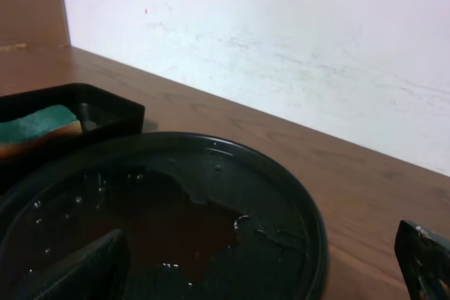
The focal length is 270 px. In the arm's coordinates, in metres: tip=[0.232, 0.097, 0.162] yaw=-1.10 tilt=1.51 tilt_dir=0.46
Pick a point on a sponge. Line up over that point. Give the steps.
Sponge: pixel (20, 134)
Where the gripper would land: below the picture
Gap right in the picture: about -0.310 m
Gap up in the picture: about 0.271 m
Picture right, in the arm's axes = (cos(yaw), sin(yaw)) = (cos(-1.10), sin(-1.10)) = (0.454, -0.891)
Picture up, in the arm's axes = (-sin(yaw), cos(yaw)) = (0.891, 0.454)
Move = gap right * picture right + gap up * picture up = -0.310 * (0.454, -0.891) + 0.271 * (0.891, 0.454) = (0.101, 0.399) m
New position = tip + move = (0.232, 0.097) + (0.101, 0.399) = (0.333, 0.496) m
Distance to move = sqrt(0.101^2 + 0.399^2) = 0.412 m
Lined up before moving (within 0.02 m)? 0.412 >= 0.02, so no
